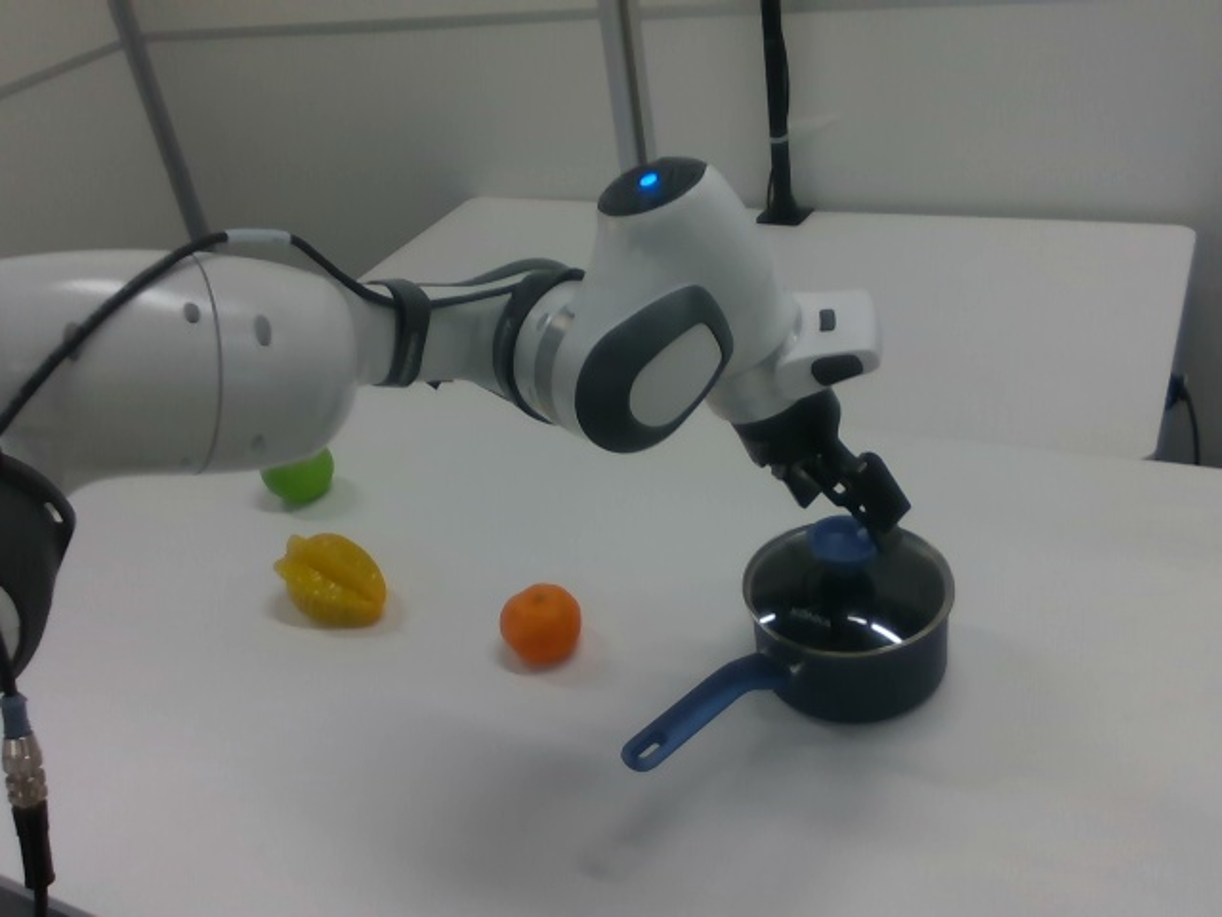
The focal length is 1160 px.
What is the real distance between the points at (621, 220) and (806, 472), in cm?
25.6
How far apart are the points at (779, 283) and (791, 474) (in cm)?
21.3
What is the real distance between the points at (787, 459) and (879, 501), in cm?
7.0
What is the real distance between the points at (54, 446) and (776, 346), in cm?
42.7
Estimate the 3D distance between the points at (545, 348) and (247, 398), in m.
0.211
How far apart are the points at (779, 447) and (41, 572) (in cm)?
48.1
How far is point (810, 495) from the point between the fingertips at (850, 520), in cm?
4.4
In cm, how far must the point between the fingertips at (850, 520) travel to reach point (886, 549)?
5.1
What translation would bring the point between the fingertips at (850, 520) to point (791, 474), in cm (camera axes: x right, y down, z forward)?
-4.5, -3.6, 1.0
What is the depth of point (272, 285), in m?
0.558
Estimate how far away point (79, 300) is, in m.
0.509
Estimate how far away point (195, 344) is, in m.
0.528
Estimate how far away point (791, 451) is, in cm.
80.6
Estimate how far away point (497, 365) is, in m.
0.750
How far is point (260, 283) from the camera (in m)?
0.555
